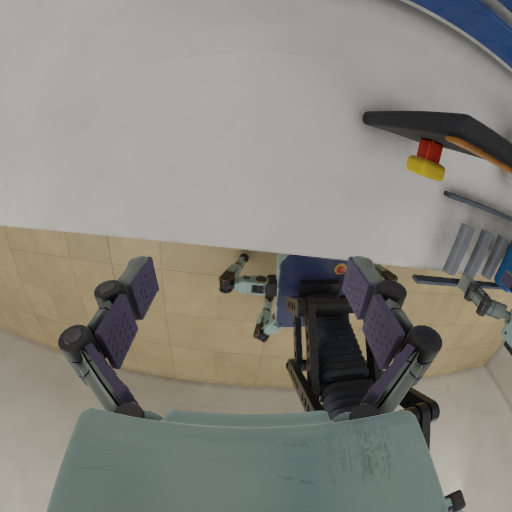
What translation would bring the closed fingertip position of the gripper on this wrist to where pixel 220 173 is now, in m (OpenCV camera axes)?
(-0.045, -0.120, 0.194)

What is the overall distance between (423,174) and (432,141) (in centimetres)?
3.8

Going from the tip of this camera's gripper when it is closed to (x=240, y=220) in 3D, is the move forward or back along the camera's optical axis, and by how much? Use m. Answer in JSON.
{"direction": "forward", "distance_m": 0.228}

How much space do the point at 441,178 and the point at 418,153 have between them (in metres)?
0.037

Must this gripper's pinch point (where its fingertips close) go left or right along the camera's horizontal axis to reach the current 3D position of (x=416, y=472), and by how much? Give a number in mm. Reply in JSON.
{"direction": "right", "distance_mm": 34}

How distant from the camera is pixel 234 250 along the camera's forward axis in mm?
1228

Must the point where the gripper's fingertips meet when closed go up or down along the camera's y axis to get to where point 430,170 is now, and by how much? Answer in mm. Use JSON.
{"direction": "up", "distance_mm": 97}

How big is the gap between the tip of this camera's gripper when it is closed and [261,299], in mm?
1255

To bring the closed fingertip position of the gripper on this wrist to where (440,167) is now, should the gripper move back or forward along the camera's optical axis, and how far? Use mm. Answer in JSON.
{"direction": "forward", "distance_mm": 72}

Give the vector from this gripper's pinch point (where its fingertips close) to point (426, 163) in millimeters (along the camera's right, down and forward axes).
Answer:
(177, -103, 71)

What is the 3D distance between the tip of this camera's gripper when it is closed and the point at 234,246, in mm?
252

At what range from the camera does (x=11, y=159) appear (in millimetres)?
293

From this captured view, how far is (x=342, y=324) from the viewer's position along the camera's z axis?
2.529 feet

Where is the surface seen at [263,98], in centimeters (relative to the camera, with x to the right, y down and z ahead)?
(0.9, -19.9, 28.5)

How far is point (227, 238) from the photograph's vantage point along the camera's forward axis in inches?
15.00

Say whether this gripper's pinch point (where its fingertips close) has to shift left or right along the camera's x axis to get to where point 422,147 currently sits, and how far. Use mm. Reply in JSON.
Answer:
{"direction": "right", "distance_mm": 181}

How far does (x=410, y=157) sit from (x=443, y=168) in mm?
39

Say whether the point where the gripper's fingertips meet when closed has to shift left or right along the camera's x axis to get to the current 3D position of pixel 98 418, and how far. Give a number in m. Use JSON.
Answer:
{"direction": "left", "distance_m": 0.031}

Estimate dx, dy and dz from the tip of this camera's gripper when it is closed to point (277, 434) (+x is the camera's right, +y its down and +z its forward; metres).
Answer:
(0.007, 0.025, -0.098)

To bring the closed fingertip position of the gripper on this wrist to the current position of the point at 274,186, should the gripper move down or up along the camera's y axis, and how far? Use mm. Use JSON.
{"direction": "up", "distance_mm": 104}
